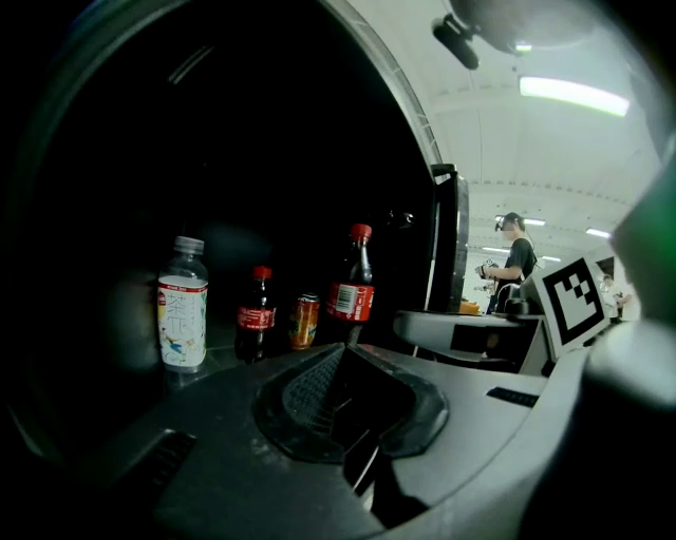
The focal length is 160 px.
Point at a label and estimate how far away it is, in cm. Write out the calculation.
Position in the image: (351, 303)
Opposite edges: (328, 300), (370, 304)
Span in pixels = sqrt((370 - 328)^2 + (304 - 300)^2) = 42 px
Actual span: about 5.6 cm
Depth = focal length * actual span / span in pixels = 160 * 5.6 / 42 = 21.3 cm
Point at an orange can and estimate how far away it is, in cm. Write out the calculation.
Position in the image: (306, 308)
Opposite edges: (289, 319), (315, 323)
Span in pixels = sqrt((315 - 289)^2 + (323 - 319)^2) = 26 px
Actual span: about 5.4 cm
Depth = focal length * actual span / span in pixels = 160 * 5.4 / 26 = 33.2 cm
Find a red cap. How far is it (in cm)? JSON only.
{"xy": [261, 272], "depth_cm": 24.4}
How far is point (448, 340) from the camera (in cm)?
10.0
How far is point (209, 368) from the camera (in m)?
0.174
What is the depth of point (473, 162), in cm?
175.5
